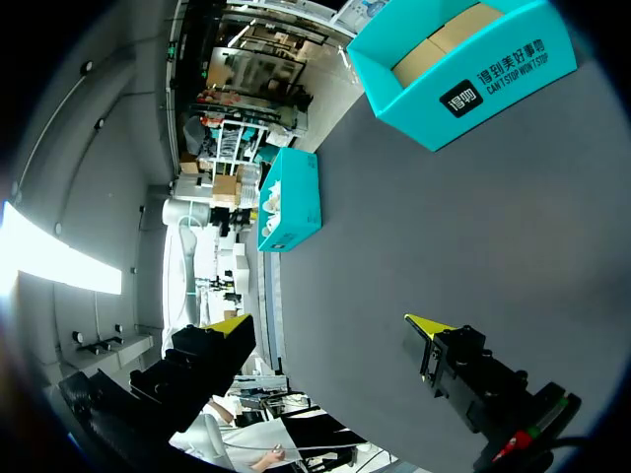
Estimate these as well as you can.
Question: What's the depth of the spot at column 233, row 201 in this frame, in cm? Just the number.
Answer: 283.1

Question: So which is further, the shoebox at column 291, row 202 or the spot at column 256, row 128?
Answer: spot at column 256, row 128

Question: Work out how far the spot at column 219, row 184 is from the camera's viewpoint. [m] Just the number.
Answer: 2.627

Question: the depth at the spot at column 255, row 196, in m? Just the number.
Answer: 2.839

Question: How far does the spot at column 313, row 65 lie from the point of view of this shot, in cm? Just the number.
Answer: 324.5

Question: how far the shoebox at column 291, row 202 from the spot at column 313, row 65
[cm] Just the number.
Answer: 454.0

